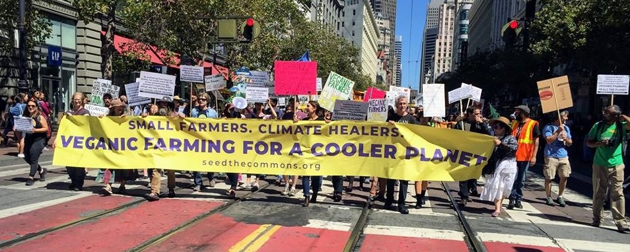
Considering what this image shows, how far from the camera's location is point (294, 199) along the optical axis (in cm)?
840

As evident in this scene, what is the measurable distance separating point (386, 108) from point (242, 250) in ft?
15.1

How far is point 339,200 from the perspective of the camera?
834cm

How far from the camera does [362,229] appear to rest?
6406 millimetres

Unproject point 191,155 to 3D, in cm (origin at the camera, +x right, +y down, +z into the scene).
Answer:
(-210, 50, 809)

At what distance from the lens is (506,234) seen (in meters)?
6.41

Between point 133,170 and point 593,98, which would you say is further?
point 593,98

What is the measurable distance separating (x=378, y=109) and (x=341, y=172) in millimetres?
1854

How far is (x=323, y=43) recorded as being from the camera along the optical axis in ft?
134

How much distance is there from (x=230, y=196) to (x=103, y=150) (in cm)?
232

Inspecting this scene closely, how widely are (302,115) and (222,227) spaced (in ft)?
14.4

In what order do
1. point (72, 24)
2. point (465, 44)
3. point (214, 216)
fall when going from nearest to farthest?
point (214, 216) < point (72, 24) < point (465, 44)

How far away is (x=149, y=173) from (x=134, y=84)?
2.16 meters

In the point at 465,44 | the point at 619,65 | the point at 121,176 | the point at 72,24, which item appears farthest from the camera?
the point at 465,44

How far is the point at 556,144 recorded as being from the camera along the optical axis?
8859 mm

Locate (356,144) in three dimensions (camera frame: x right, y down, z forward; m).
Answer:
(0.68, 0.30, 7.79)

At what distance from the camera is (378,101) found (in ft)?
30.1

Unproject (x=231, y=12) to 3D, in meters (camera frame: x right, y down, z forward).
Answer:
(-3.57, -4.87, 20.30)

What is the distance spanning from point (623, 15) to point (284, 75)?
11.1 meters

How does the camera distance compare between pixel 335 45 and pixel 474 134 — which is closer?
pixel 474 134

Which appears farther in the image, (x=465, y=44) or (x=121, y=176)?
(x=465, y=44)

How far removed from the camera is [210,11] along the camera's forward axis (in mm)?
18562

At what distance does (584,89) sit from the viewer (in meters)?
24.1
